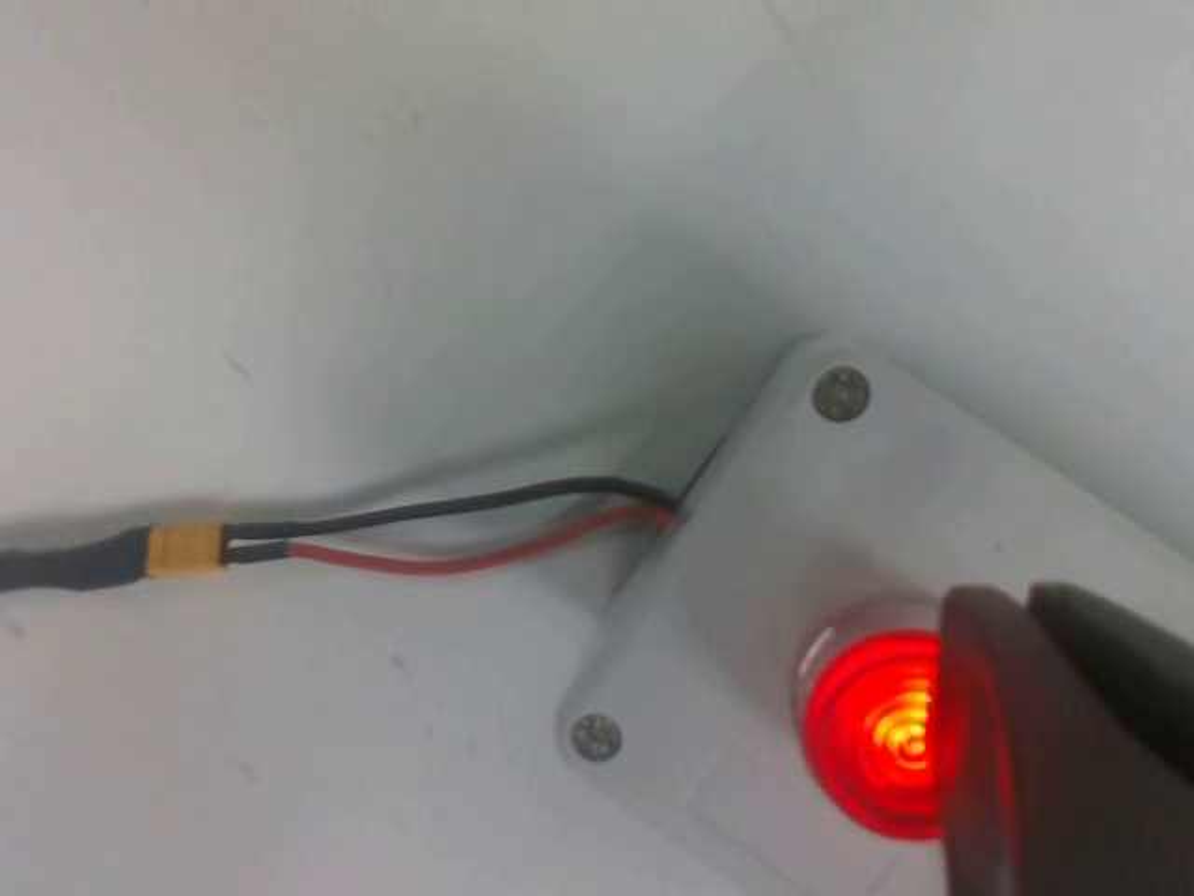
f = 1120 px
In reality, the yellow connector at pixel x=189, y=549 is 1 centimetre wide.
